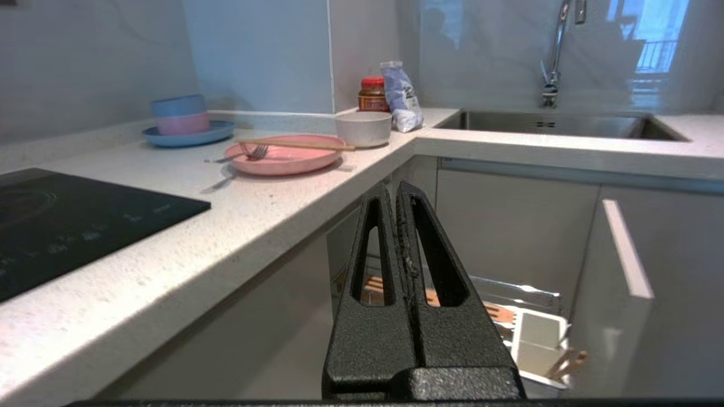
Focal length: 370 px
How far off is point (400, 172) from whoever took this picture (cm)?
Roughly 78.3 cm from the viewpoint.
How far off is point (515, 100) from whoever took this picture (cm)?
Roughly 121.4 cm from the viewpoint.
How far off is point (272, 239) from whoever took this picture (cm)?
Roughly 40.6 cm from the viewpoint.
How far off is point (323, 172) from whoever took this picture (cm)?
Roughly 57.7 cm from the viewpoint.
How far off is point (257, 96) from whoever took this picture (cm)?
Roughly 93.9 cm from the viewpoint.
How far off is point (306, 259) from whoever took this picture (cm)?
Roughly 52.0 cm from the viewpoint.
